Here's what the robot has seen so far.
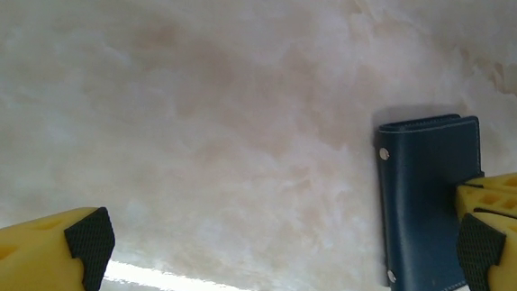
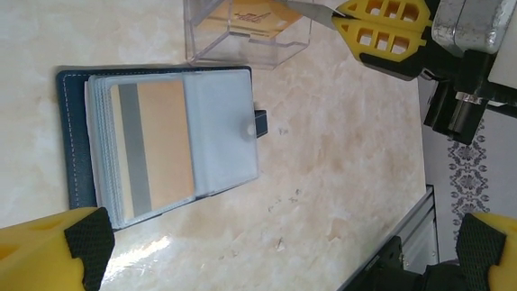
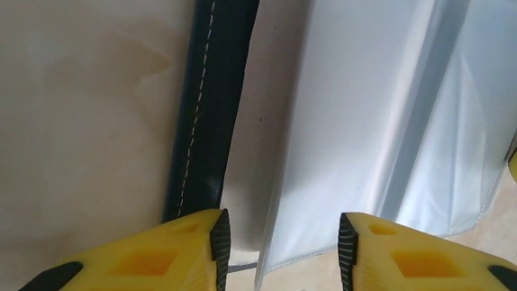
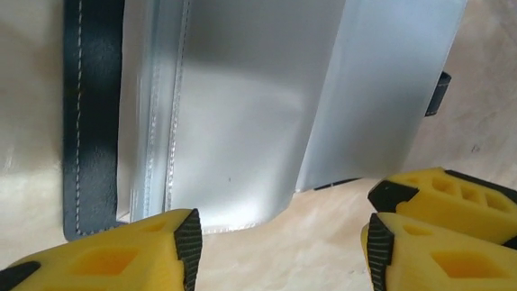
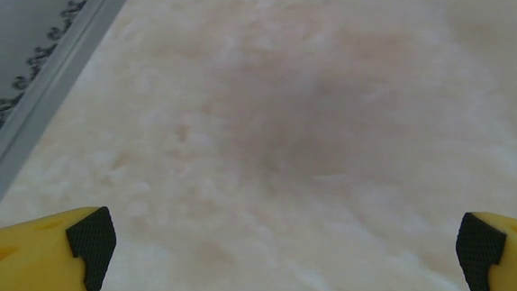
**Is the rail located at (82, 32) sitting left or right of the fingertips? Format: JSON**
{"result": "left"}

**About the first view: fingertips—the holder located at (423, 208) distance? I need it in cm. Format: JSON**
{"result_cm": 14.2}

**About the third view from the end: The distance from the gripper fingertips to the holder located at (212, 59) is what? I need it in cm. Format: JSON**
{"result_cm": 4.8}

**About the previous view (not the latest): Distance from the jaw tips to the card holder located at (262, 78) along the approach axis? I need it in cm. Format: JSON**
{"result_cm": 3.7}

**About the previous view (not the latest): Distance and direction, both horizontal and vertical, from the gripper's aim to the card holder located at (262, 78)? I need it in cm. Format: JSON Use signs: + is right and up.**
{"right_cm": -0.7, "up_cm": 2.7}

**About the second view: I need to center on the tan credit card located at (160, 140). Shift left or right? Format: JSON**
{"result": "left"}

